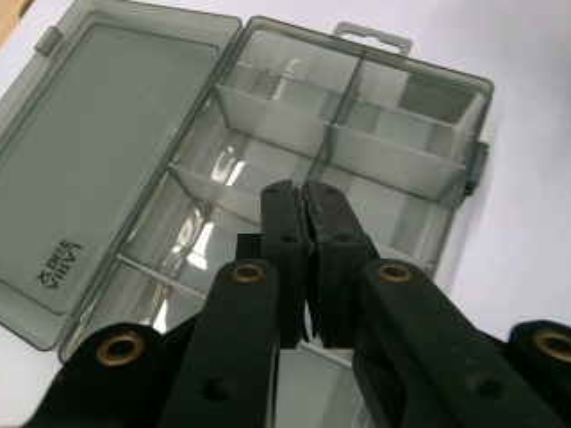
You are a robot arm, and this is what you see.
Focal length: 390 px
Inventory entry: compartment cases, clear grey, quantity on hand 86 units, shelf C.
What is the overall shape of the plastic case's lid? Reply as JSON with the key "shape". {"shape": "rectangle"}
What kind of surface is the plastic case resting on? A plain white surface
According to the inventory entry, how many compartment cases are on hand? There are 86 units on hand.
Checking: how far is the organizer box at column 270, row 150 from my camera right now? approximately 8.9 inches
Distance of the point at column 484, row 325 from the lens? approximately 7.5 inches
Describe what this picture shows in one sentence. A black gripper is held over an open, translucent grey plastic box with empty compartments.
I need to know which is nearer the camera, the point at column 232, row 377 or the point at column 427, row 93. the point at column 232, row 377
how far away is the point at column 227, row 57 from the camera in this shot approximately 8.0 inches
